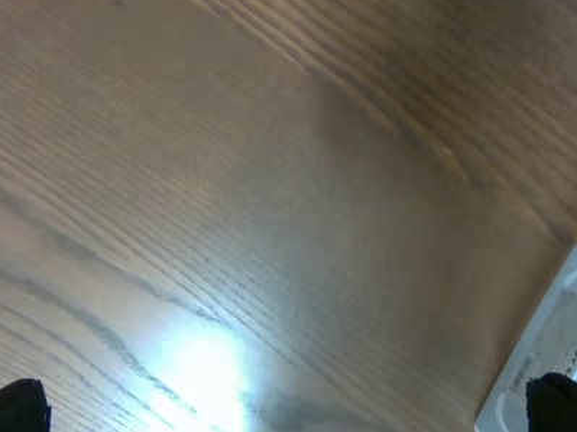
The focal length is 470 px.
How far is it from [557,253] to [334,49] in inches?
8.63

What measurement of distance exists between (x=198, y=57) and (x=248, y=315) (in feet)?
0.620

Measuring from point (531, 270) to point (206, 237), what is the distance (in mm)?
238

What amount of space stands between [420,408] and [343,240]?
13.6 cm

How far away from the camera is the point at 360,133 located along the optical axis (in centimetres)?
33.8

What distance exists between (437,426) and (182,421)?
18.7cm

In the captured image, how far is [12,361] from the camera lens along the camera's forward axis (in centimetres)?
34.4

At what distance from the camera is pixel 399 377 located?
337 mm

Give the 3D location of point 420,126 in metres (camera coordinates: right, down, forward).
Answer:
(0.095, -0.064, 0.337)

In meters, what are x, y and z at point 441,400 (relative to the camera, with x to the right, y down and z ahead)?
(0.113, 0.136, 0.336)

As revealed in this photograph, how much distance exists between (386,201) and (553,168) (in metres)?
0.124

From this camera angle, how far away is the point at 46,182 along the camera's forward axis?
1.127ft

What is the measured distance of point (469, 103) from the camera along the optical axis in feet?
1.103

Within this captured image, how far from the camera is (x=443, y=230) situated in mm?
337

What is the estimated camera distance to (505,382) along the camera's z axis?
0.328m

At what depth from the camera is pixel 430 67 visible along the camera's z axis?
33.7cm

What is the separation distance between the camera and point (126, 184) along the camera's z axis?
13.47 inches

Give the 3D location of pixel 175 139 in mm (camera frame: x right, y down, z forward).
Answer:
(-80, -55, 341)
